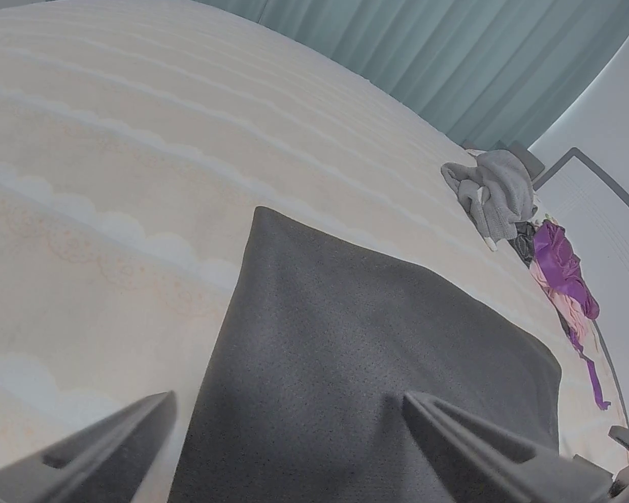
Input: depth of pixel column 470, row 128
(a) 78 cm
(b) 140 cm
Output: (b) 140 cm
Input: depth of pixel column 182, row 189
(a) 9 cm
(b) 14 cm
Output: (b) 14 cm
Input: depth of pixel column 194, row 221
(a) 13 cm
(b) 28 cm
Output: (a) 13 cm
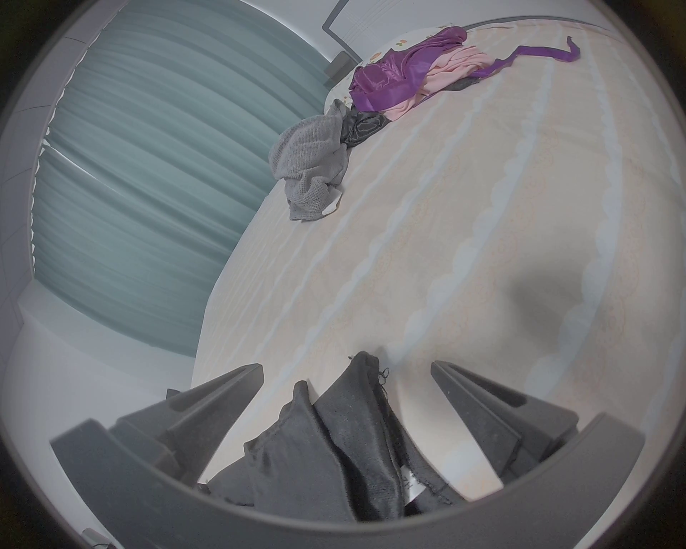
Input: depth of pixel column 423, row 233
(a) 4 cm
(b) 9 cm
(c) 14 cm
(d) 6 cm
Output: (c) 14 cm
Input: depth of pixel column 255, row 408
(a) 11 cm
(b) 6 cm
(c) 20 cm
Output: (c) 20 cm
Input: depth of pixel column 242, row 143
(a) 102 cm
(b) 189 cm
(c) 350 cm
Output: (a) 102 cm
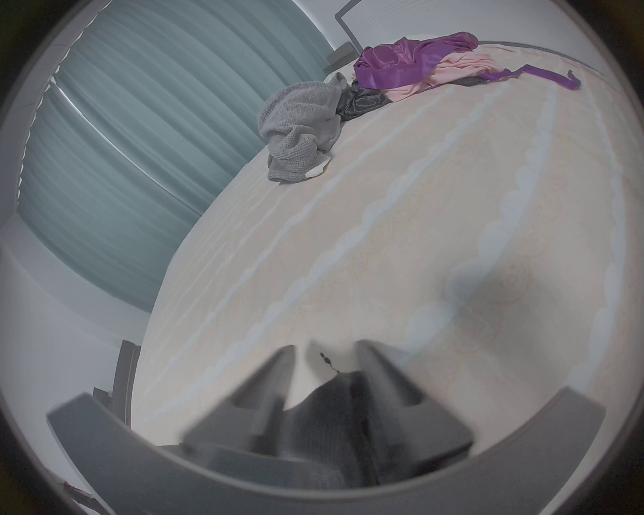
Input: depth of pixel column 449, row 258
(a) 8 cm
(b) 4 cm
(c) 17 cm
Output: (a) 8 cm
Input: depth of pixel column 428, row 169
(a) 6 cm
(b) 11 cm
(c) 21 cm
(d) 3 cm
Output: (b) 11 cm
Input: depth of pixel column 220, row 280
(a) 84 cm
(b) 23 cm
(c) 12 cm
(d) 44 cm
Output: (b) 23 cm
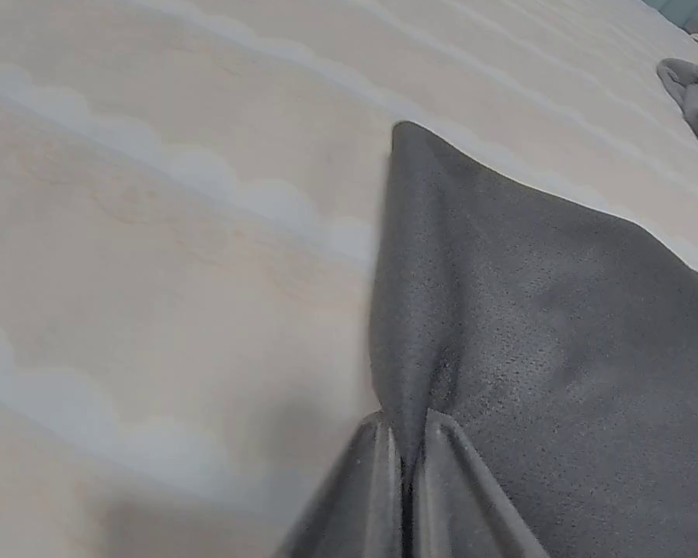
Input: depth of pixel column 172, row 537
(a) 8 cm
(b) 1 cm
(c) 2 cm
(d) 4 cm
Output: (a) 8 cm
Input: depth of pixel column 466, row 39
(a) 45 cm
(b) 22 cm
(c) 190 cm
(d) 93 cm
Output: (b) 22 cm
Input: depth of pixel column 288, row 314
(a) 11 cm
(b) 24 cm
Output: (a) 11 cm
